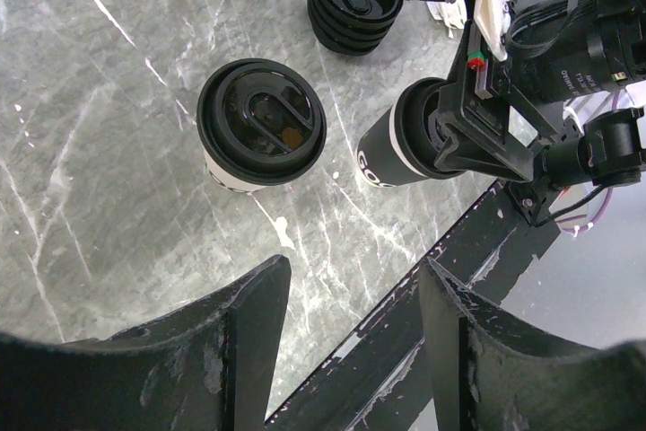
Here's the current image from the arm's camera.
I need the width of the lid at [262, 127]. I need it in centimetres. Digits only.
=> 8.1
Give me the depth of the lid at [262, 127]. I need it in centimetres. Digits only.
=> 25.4
